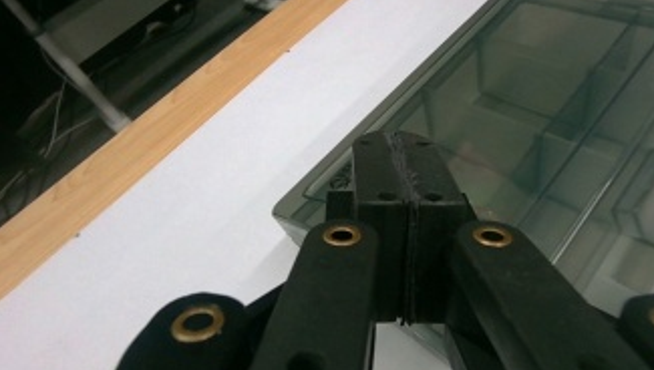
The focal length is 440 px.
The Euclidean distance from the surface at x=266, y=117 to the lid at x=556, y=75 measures 0.186m.
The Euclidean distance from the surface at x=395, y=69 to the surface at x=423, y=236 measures 0.235m.
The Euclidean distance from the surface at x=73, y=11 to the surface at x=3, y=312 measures 1.441m.
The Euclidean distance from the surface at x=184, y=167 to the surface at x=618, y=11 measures 0.273m.
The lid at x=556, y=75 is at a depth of 0.206m.
